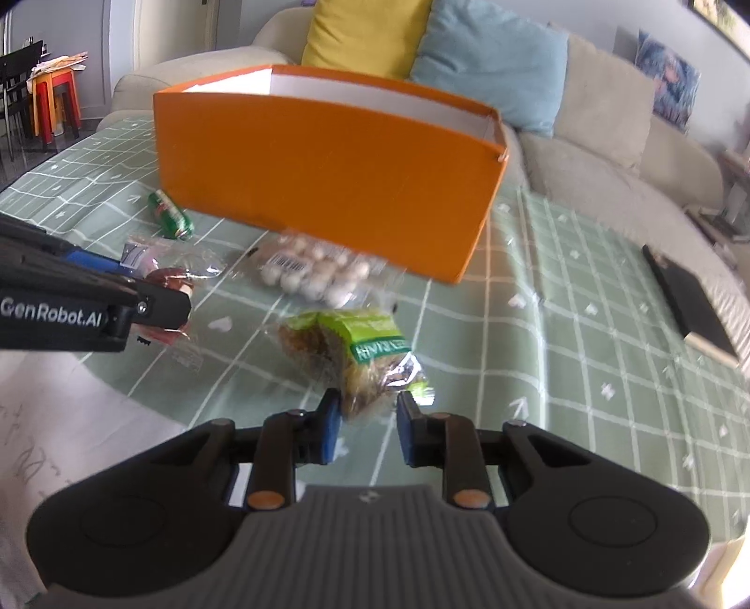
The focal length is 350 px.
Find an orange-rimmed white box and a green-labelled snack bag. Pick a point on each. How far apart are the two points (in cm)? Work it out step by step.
Orange-rimmed white box: at (392, 170), depth ≈ 21.7 cm
Green-labelled snack bag: at (360, 352), depth ≈ 12.9 cm
Gap in the image plane ≈ 11.0 cm
Depth gap = 21.7 − 12.9 = 8.8 cm
Distance = √(gap in the image plane² + depth gap²) = √(11.0² + 8.8²) = 14.1 cm
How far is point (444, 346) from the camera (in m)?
0.226
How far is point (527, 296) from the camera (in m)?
0.267
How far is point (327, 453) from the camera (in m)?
0.094
